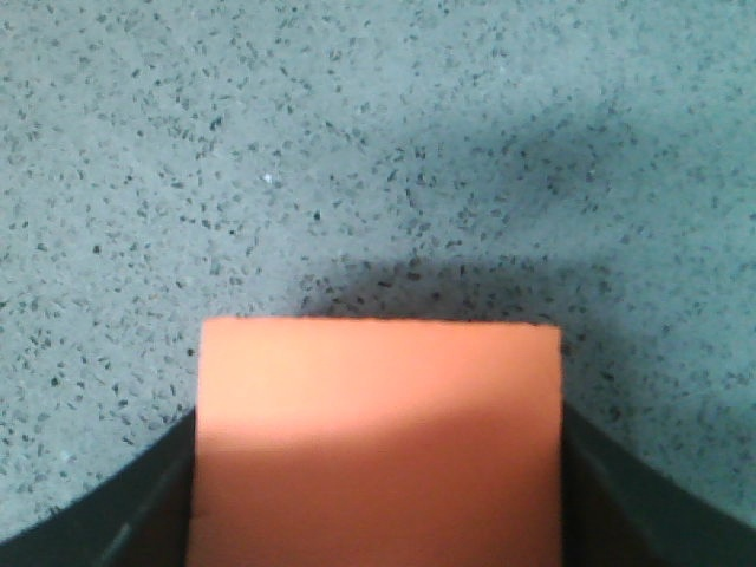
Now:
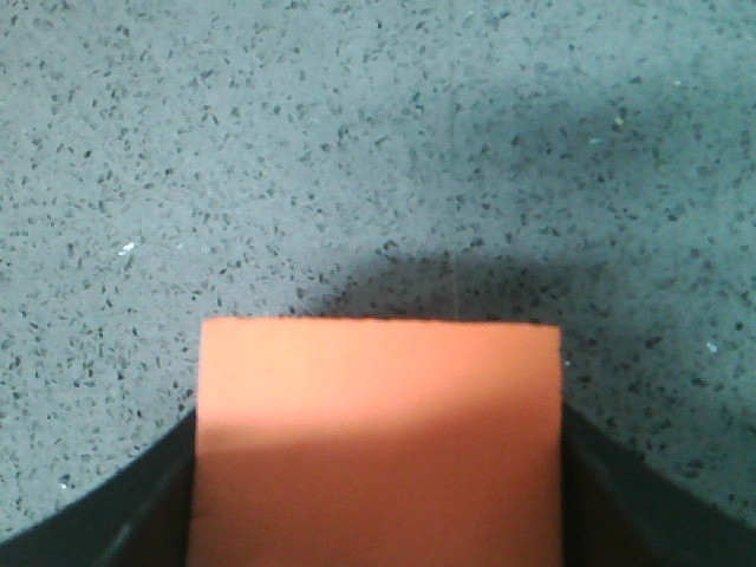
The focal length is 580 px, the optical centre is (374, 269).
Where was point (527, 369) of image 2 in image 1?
moved
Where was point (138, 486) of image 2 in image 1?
on the gripper
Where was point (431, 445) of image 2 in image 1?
moved
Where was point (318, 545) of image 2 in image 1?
moved
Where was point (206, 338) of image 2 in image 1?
moved
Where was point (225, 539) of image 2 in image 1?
on the gripper
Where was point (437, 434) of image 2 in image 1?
moved
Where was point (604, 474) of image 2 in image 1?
on the gripper
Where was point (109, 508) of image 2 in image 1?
on the gripper
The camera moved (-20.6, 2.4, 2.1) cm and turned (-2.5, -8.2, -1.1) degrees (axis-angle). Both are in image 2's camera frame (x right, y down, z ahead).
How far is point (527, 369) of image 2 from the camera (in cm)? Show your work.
In image 1: it moved, so can't triangulate
Estimated depth ≈ 9.2 cm
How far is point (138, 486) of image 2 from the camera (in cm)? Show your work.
In image 1: it moves with the camera, so can't triangulate
Estimated depth ≈ 7.6 cm
